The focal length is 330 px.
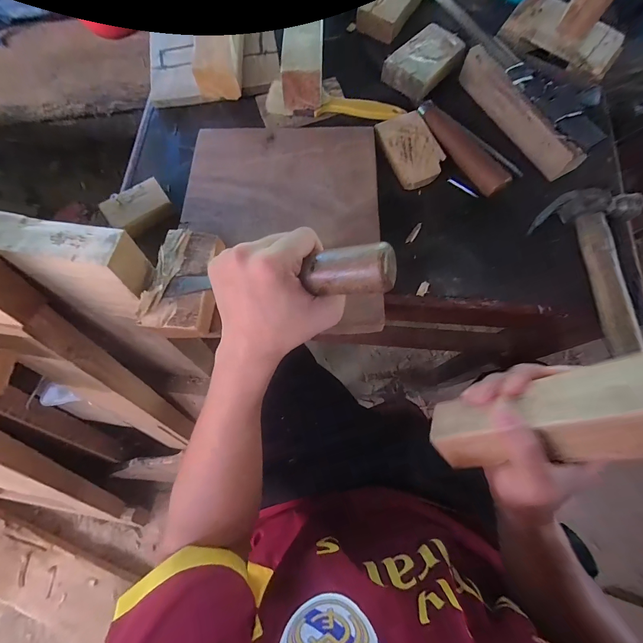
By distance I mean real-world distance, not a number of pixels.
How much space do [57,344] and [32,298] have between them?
0.06m

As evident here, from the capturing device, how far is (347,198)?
373 millimetres

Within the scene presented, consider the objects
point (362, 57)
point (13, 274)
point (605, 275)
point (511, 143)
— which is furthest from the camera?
point (362, 57)

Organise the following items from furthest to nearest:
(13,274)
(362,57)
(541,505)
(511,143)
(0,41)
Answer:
(0,41)
(362,57)
(511,143)
(13,274)
(541,505)

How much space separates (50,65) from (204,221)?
2.597 ft

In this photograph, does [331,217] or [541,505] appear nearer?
[541,505]

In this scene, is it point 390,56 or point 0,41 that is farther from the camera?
point 0,41

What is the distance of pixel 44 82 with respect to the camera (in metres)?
0.78

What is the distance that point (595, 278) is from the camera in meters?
0.36

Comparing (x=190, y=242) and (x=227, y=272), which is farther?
(x=190, y=242)

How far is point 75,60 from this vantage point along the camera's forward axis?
2.464ft

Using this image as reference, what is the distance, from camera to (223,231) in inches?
14.40

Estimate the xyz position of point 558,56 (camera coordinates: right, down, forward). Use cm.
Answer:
(29.9, -33.4, 41.6)

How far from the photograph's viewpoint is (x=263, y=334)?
0.769 feet

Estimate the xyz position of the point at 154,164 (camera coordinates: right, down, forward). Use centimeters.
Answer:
(-21.3, -20.0, 42.0)

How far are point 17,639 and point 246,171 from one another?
1.29 meters

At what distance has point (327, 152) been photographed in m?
0.39

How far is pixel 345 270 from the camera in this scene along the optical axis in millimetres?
212

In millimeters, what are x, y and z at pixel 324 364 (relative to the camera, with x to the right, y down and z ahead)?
(10, 136, 1035)

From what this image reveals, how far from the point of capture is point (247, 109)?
1.468ft

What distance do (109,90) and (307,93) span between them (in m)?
0.72

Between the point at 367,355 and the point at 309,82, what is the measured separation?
2.552ft

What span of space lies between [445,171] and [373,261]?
0.27 meters
